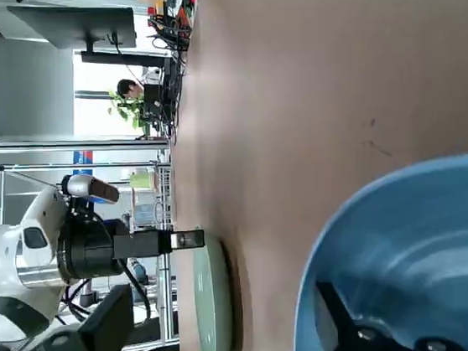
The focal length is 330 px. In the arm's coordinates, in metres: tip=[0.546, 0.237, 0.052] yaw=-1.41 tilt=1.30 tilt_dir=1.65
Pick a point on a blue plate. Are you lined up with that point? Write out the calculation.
Blue plate: at (414, 254)
Where the gripper would land if lowered straight down: (334, 273)
Error right in the picture ≈ 0.055 m
Error up in the picture ≈ 0.026 m
Picture right, in the arm's axes = (cos(yaw), sin(yaw)) = (cos(-1.41), sin(-1.41)) = (0.160, -0.987)
Picture up, in the arm's axes = (-sin(yaw), cos(yaw)) = (0.987, 0.160)
Move = error right · picture right + error up · picture up = 0.055 · (0.160, -0.987) + 0.026 · (0.987, 0.160) = (0.034, -0.050) m
Target = tip + move = (0.546, 0.237) + (0.034, -0.050) = (0.580, 0.187) m
Length of the move = √(0.034² + (-0.050)²) = 0.060 m
Lined up (within 0.02 m)? 0.060 ≥ 0.02, so no
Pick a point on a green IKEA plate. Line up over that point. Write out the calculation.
Green IKEA plate: at (211, 279)
Where the gripper would land if lowered straight down: (334, 273)
Error right in the picture ≈ -0.234 m
Error up in the picture ≈ -0.085 m
Picture right, in the arm's axes = (cos(yaw), sin(yaw)) = (cos(-1.41), sin(-1.41)) = (0.160, -0.987)
Picture up, in the arm's axes = (-sin(yaw), cos(yaw)) = (0.987, 0.160)
Move = error right · picture right + error up · picture up = -0.234 · (0.160, -0.987) + (-0.085) · (0.987, 0.160) = (-0.121, 0.217) m
Target = tip + move = (0.546, 0.237) + (-0.121, 0.217) = (0.425, 0.454) m
Length of the move = √((-0.121)² + 0.217²) = 0.248 m
Lined up to begin with (within 0.02 m)? 0.248 ≥ 0.02, so no
